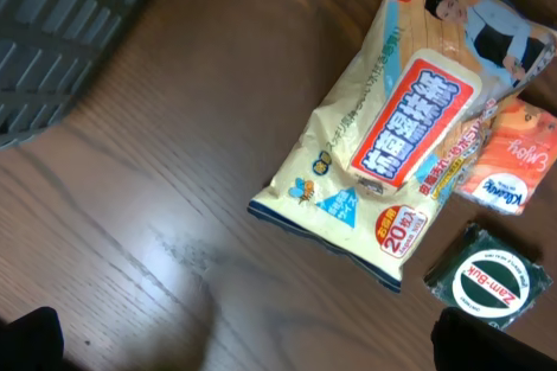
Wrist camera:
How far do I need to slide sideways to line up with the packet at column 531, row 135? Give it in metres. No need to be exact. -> Looks like 0.20 metres to the right.
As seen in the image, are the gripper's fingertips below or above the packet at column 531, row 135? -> The gripper's fingertips appear below the packet at column 531, row 135 in the image.
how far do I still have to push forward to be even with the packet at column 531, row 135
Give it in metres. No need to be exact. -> 0.19 metres.
